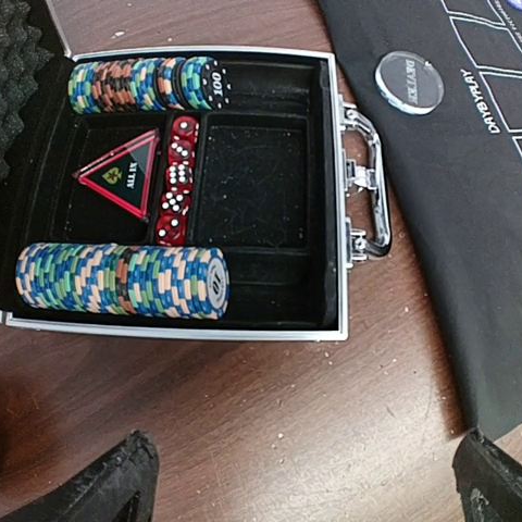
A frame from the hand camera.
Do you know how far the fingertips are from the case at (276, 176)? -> around 19cm
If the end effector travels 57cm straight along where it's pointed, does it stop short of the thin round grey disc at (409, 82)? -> no
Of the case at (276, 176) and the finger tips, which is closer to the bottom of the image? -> the finger tips
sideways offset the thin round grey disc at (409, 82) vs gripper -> right 8cm
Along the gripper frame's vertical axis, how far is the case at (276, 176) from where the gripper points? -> up 4cm
